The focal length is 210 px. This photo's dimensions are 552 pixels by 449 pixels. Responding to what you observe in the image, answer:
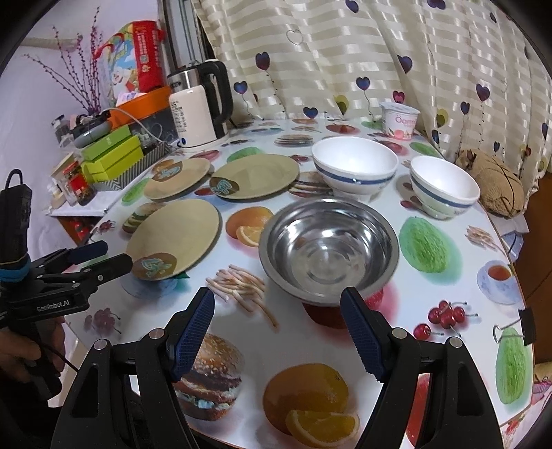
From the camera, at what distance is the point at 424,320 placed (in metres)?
0.149

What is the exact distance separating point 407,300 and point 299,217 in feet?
0.459

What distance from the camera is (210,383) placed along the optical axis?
13.9 cm

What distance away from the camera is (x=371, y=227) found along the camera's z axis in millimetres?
199

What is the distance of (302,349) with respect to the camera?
156 millimetres

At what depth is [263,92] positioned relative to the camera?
22.92 inches

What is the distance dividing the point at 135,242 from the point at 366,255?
30.7 cm

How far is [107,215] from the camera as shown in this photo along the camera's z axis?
0.363m

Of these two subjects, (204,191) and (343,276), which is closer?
(343,276)

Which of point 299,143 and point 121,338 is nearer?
point 121,338

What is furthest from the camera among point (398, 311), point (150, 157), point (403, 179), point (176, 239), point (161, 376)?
point (150, 157)

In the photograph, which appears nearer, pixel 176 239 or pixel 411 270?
pixel 411 270

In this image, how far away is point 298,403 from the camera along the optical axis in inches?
4.83

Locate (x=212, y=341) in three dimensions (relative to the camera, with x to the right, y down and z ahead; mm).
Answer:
(-57, 96, 168)

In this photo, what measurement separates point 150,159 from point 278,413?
65.4cm

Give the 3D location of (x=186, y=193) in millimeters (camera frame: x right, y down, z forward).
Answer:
(-163, -75, 358)

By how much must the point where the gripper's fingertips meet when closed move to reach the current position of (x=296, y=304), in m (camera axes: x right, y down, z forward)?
(0.018, 0.028, 0.058)

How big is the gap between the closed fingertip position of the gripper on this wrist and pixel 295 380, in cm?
7.8

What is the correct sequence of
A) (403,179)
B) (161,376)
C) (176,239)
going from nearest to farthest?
(161,376) → (176,239) → (403,179)

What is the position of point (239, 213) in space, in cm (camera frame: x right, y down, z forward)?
(-5.1, -2.9, 29.2)

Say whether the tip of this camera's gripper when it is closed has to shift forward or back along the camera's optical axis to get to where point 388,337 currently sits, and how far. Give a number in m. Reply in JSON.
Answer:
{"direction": "back", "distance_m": 0.062}

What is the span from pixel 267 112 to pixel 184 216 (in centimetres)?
53.1

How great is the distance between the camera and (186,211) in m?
0.299

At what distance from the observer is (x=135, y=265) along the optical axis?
232 millimetres

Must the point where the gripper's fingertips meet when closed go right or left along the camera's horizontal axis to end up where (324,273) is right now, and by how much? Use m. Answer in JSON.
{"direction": "right", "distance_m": 0.047}

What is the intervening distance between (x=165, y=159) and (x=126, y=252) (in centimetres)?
38.4

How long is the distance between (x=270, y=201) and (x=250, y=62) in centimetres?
53.7
